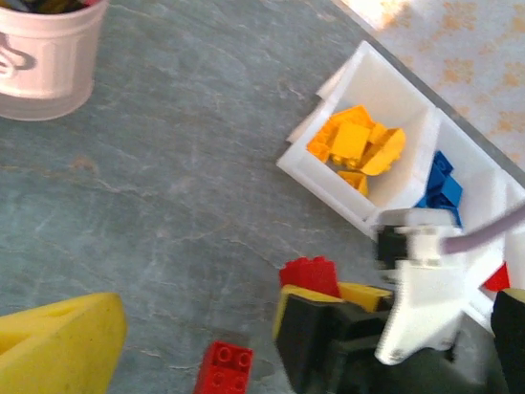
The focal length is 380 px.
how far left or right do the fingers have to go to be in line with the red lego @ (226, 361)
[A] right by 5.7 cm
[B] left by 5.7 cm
[B] left by 5.7 cm
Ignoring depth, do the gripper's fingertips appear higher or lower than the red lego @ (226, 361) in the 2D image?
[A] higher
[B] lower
[A] higher
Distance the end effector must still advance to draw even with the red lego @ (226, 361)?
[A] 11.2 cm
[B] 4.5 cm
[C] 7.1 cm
[A] 11.2 cm
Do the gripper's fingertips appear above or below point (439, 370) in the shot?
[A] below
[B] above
[B] above
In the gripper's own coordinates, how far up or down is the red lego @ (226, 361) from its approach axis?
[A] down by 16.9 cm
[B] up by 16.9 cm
[A] down by 16.9 cm
